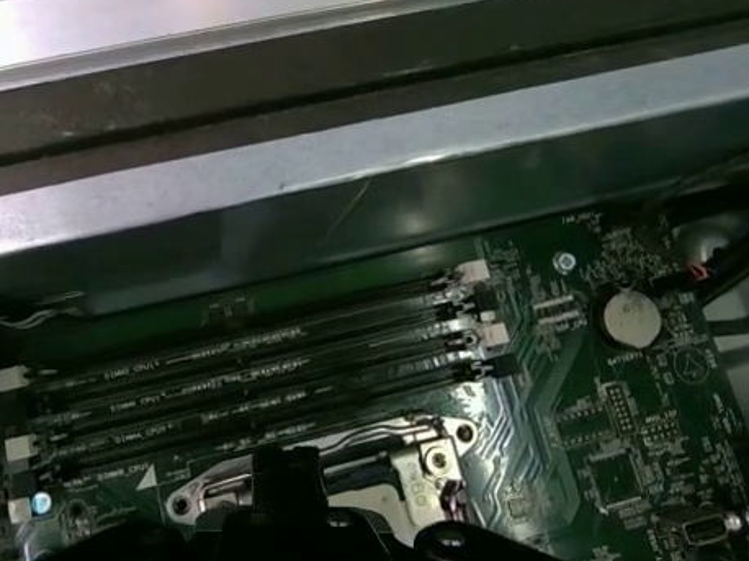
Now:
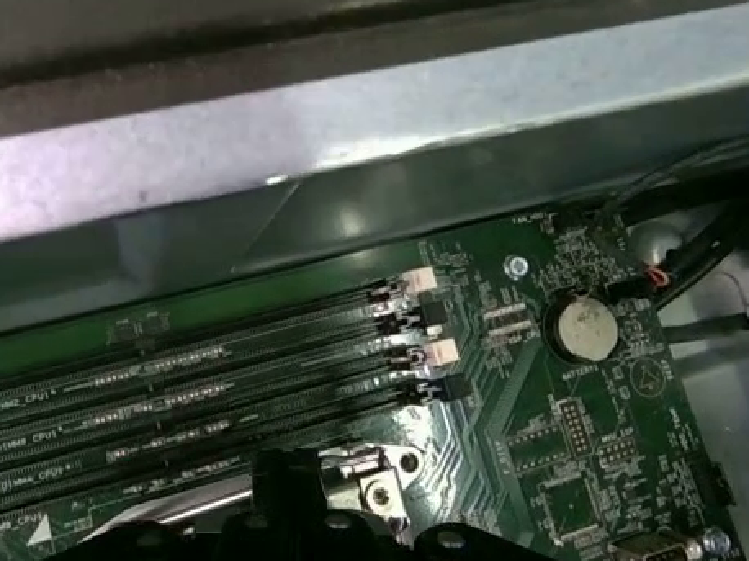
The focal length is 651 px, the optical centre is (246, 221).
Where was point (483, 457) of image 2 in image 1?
[532, 431]
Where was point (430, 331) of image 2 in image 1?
[484, 317]
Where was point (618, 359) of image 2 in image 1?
[663, 347]
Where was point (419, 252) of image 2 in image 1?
[475, 248]
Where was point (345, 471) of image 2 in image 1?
[407, 439]
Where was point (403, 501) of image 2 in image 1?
[459, 466]
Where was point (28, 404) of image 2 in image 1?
[137, 373]
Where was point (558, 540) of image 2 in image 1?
[603, 509]
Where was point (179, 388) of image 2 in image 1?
[263, 362]
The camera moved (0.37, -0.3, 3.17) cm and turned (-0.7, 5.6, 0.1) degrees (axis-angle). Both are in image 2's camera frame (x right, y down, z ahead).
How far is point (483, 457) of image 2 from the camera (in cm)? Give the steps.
Match in image 1: (532, 431)
Lens distortion: small
Corrected for the turn = (532, 431) rotated by (0.7, -5.6, -0.1) degrees = (458, 414)
Parallax in y = 414 - 457 = -43 px
Pixels from centre = 414 - 221 = 193 px
Depth = (focal length * move down - pixels from centre * move ahead) / parallax = (651 * (-0.3) - 193 * 3.17) / (-43) = (-195.3 - 611.81) / (-43) = -807.11 / (-43) = 18.8 cm
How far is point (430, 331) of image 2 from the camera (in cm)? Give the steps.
Match in image 1: (484, 317)
Lens distortion: small
Corrected for the turn = (484, 317) rotated by (0.7, -5.6, -0.1) degrees = (414, 306)
Parallax in y = 306 - 331 = -25 px
Pixels from centre = 306 - 221 = 85 px
Depth = (focal length * move down - pixels from centre * move ahead) / parallax = (651 * (-0.3) - 85 * 3.17) / (-25) = (-195.3 - 269.45) / (-25) = -464.75 / (-25) = 18.6 cm
